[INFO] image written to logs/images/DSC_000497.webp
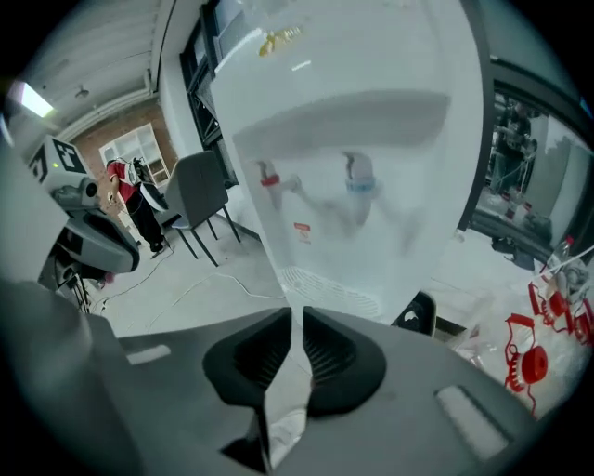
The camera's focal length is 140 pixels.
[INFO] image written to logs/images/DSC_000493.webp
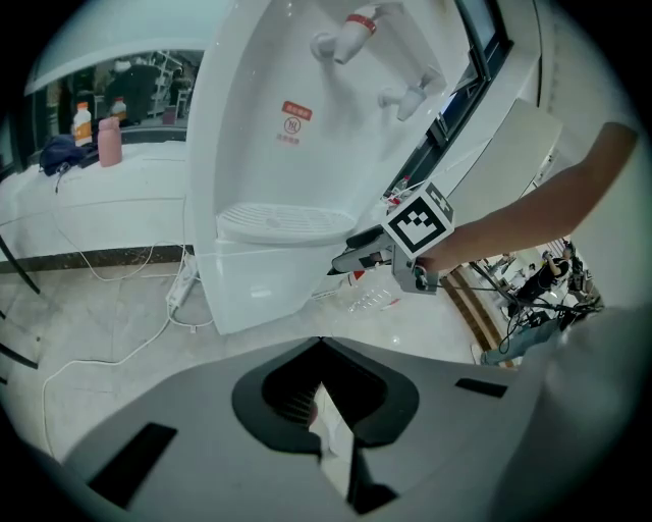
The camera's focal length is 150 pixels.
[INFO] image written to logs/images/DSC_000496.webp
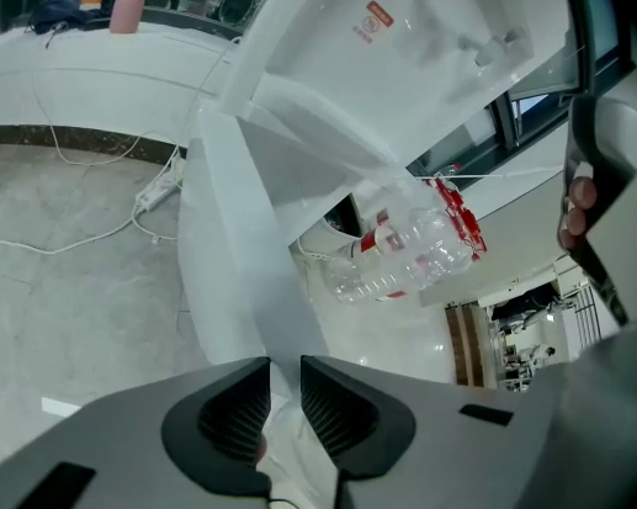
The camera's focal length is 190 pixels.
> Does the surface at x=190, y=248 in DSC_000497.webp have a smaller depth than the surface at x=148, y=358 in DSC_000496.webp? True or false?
false
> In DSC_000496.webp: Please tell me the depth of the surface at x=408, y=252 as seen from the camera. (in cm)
53.4 cm
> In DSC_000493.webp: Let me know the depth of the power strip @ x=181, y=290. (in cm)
41.3 cm
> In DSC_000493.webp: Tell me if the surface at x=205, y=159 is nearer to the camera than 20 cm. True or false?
true
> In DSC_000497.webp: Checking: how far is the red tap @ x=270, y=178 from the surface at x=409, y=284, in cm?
22.4 cm
